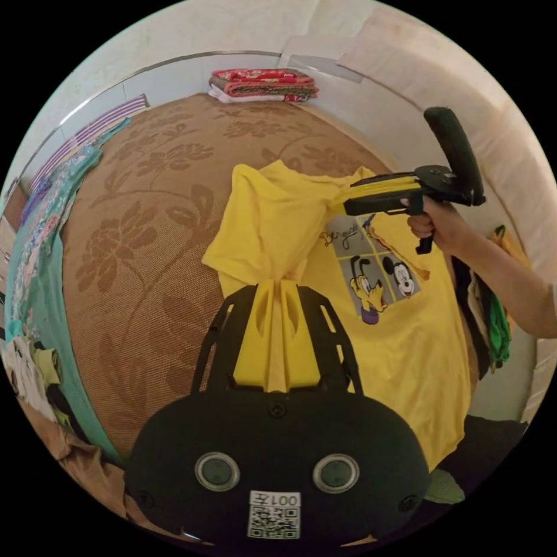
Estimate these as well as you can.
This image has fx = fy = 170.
What's the z-distance of pixel (407, 243) from the camera? A rough figure will do. Use a full sentence. -> The distance between the lens and pixel (407, 243) is 11in.
hey which is further back, pixel (361, 148) or pixel (315, 152)
Use a full sentence. -> Between pixel (361, 148) and pixel (315, 152), the more distant from the lens is pixel (361, 148).
What distance separates pixel (344, 275) from pixel (407, 243)? A rough figure will do. Use a full sentence. -> Pixel (344, 275) and pixel (407, 243) sit about 8in from each other.
What's the depth of pixel (238, 244) in this frame? A rough figure will do. Use a full sentence. -> Measured from the camera, pixel (238, 244) is 9in away.
Depth of pixel (344, 275) from the viewer? A rough figure will do. Use a full sentence. -> Looking through the camera, pixel (344, 275) is about 10in away.
Tell me the distance from the viewpoint to pixel (192, 280). A rough figure will do. Use a full sentence. -> From where the picture was taken, pixel (192, 280) is about 8in away.
